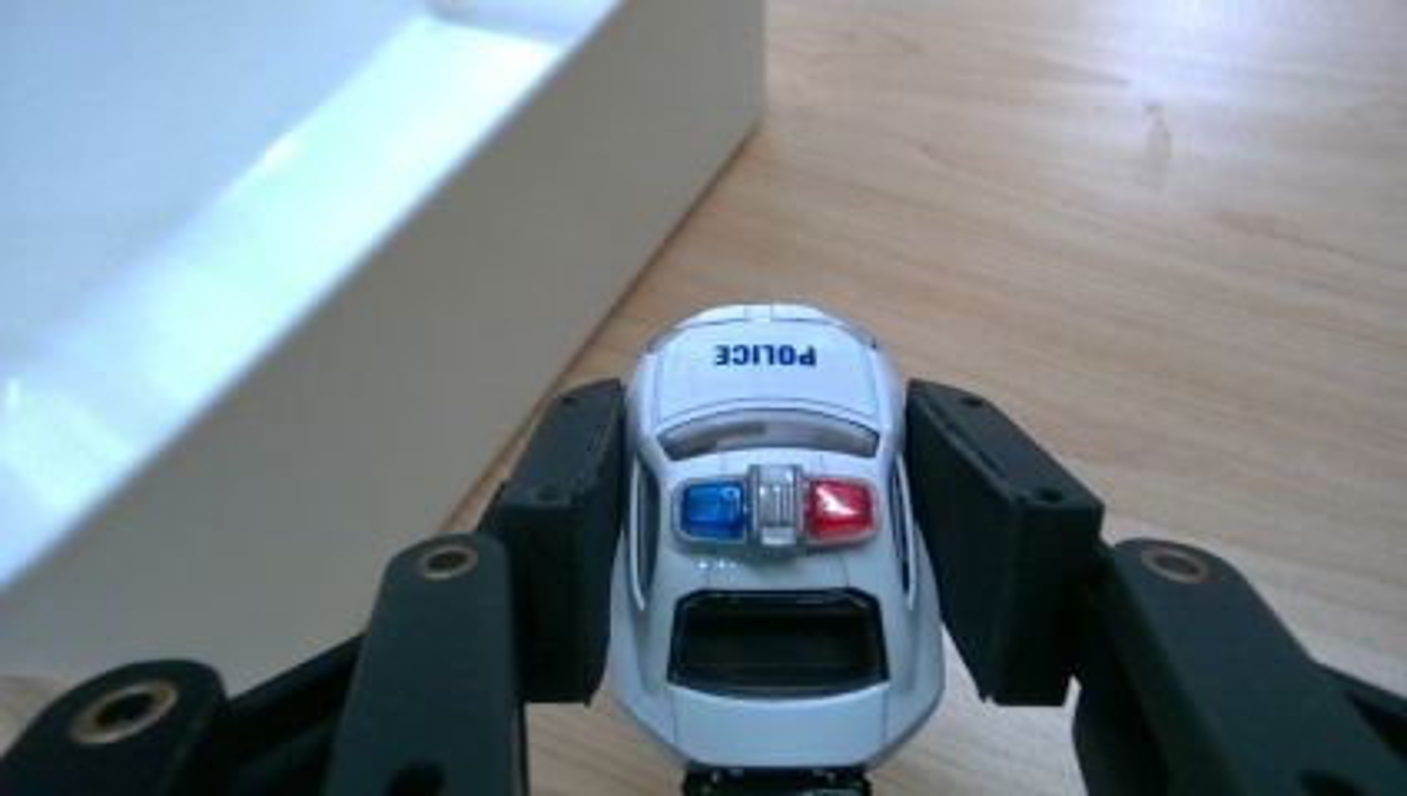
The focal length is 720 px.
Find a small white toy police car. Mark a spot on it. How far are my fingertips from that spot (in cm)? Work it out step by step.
Where the fingertips would meet: at (758, 452), depth ~ 11.2 cm
Small white toy police car: at (774, 595), depth ~ 8.3 cm
Ahead = object depth - fingertip depth = 8.3 - 11.2 = -2.9 cm
Right of the fingertips ~ 0.0 cm
Down from the fingertips ~ 1.4 cm
Distance = sqrt(ahead**2 + right**2 + down**2) = sqrt((-2.9)**2 + 0.0**2 + 1.4**2) = 3.2 cm
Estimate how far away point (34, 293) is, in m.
0.24
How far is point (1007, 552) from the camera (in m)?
0.07
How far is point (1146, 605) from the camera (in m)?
0.06
